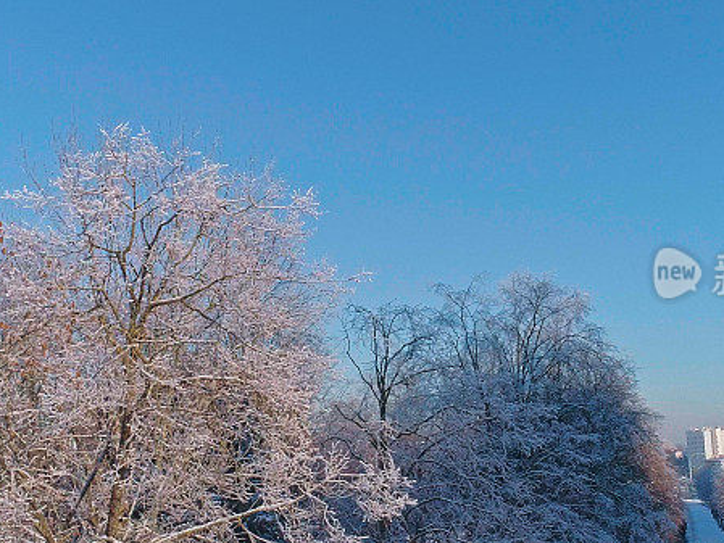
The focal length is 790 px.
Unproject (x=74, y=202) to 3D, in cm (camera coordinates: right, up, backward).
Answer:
(-282, 68, -782)

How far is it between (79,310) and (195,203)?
1.77 metres

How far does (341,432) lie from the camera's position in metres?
15.7

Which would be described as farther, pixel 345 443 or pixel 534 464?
pixel 534 464

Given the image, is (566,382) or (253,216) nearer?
(253,216)

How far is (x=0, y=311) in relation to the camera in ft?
27.7

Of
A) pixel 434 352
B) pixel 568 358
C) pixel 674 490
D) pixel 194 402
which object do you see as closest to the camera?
pixel 194 402

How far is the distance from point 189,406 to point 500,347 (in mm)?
16467

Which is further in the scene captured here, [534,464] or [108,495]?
[534,464]

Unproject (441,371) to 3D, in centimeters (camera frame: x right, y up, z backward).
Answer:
(182, -230, -1819)

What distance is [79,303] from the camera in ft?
27.9

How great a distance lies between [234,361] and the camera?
861 centimetres

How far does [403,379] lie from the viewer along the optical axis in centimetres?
1737

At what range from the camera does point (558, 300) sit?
2648 centimetres

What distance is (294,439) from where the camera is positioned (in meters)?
9.24

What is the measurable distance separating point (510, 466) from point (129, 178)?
12.7 metres

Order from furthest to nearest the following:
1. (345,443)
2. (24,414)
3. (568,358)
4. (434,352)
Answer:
(568,358) > (434,352) > (345,443) > (24,414)

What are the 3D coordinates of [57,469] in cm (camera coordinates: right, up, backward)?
(-307, -200, -800)

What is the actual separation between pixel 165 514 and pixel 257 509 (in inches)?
100

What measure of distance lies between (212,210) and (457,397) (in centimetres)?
1167

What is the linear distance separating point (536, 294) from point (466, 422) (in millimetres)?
10232

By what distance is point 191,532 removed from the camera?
793 centimetres

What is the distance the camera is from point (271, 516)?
35.4 feet
